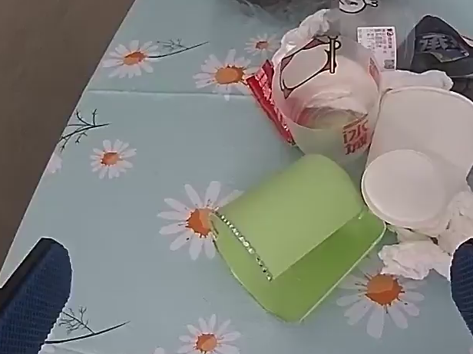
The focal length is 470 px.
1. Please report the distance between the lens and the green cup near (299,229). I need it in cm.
Estimated at 27 centimeters.
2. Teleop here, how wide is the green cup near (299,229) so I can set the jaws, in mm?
It's about 92 millimeters across.
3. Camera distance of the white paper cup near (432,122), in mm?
Its depth is about 293 millimeters.
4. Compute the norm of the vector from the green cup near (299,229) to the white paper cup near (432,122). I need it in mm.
Straight line: 111 millimeters.
